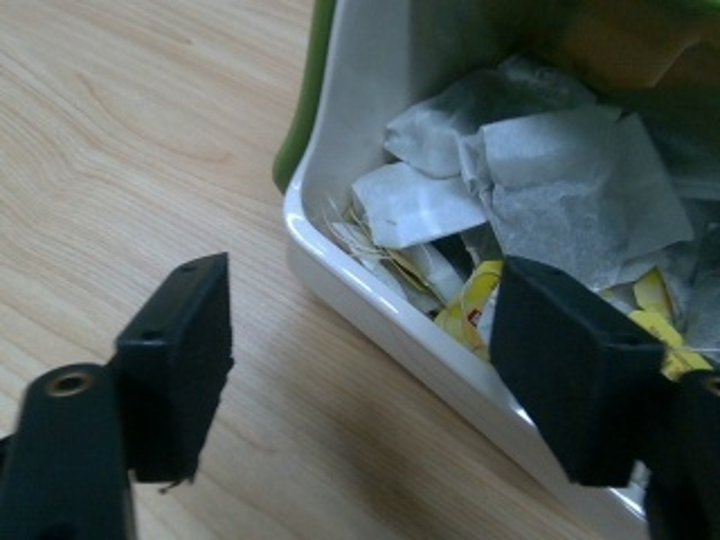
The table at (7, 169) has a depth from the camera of 8 in.
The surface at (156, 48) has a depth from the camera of 10 in.
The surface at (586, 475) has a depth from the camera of 3 in.
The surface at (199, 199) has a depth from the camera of 8 in.
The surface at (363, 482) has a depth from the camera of 6 in.
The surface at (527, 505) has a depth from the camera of 6 in.
